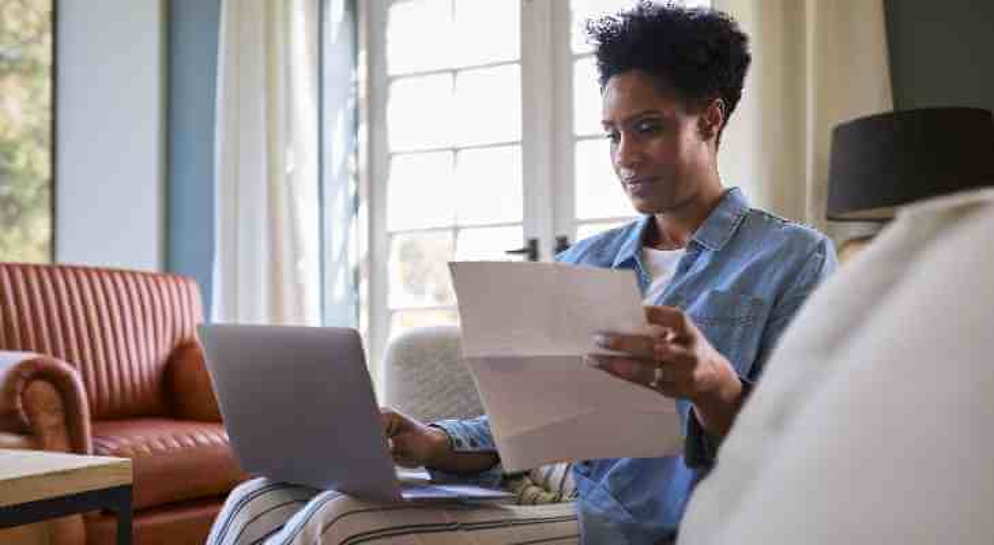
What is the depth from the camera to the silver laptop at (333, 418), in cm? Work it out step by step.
Edge pixels: (197, 328), (506, 495)
Real span parallel to the image plane ≈ 39.1 cm
Span in pixels = √((506 − 197)² + (495 − 328)²) = 351 px
Focal length ≈ 980 px
Distance from the camera = focal length × real span ÷ span in pixels = 980 × 39.1 ÷ 351 = 109.2 cm
